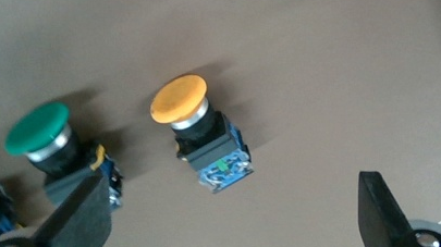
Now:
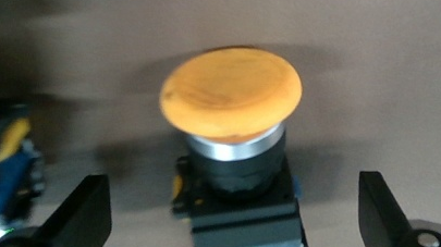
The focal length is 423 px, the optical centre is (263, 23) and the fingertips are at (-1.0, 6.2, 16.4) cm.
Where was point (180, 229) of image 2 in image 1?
[184, 163]
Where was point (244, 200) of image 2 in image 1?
[204, 140]
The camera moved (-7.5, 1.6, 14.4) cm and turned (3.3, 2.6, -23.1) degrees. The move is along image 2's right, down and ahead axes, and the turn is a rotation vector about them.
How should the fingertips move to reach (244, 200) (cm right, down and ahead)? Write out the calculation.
Same point in image 1: (204, 140)
Lens distortion: small
With the camera's turn undone = (204, 140) rotated by (-3.3, -2.6, 23.1) degrees = (136, 130)
Disparity in x = 136 − 244 = -108 px
Pixels from centre = 136 − 263 = -127 px
Depth = (focal length × move right − pixels from centre × move ahead) ÷ disparity = (423 × (-7.5) − (-127) × 14.4) ÷ (-108) = (-3172.5 − (-1828.8)) ÷ (-108) = -1343.7 ÷ (-108) = 12.4 cm
Right of the camera = (x − centre x) × depth ÷ focal length = (244 − 263) × 12.4 ÷ 423 = -0.6 cm
Down from the camera = (y − centre y) × depth ÷ focal length = (200 − 23) × 12.4 ÷ 423 = 5.2 cm
From the fingertips = (right, down, depth) − fingertips = (-0.6, 5.2, 12.4) − (-1.0, 6.2, 16.4) = (0.4, -1.0, -4.0) cm
Between the fingers? maybe
